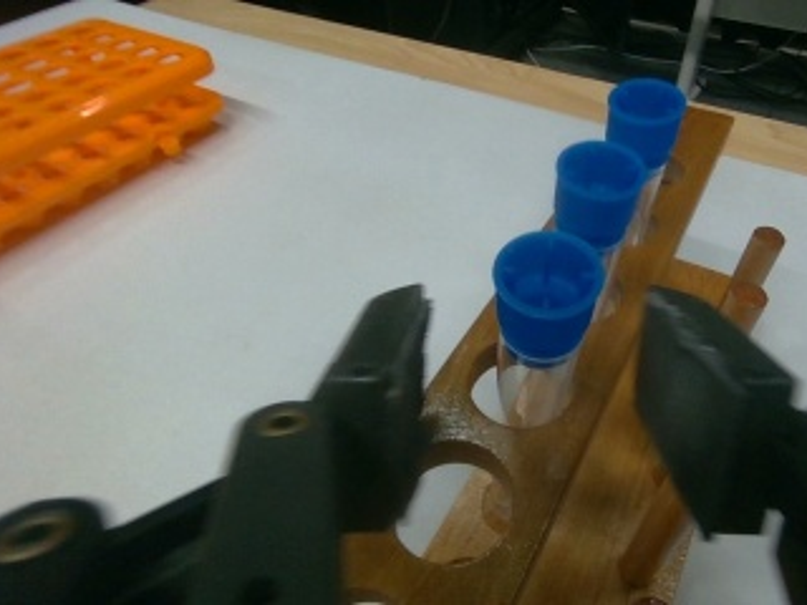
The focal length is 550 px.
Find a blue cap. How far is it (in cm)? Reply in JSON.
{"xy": [548, 265], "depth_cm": 7.9}
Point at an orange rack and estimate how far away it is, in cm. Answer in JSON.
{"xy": [71, 107], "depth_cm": 28.9}
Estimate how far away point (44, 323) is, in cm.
24.6
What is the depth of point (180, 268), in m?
0.269
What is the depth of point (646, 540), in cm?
13.9
